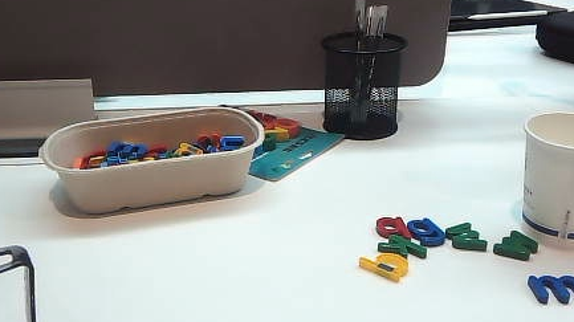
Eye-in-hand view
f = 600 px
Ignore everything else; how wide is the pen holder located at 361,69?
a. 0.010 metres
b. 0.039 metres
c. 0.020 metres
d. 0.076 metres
d.
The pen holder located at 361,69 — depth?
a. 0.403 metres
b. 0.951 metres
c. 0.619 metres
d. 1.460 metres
c.
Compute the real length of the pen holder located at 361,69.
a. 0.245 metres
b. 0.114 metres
b.
